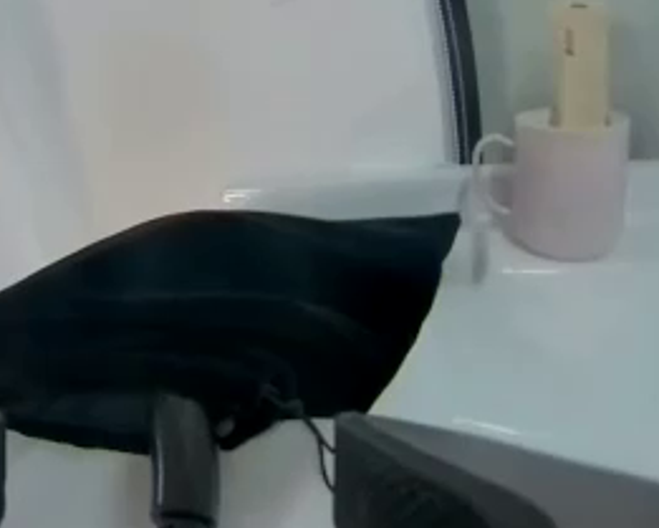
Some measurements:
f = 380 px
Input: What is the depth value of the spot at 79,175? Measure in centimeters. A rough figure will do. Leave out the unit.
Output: 58
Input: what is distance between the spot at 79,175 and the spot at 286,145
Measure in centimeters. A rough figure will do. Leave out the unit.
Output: 43
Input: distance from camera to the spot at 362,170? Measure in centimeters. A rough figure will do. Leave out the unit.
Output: 41
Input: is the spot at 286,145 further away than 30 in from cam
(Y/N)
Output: N
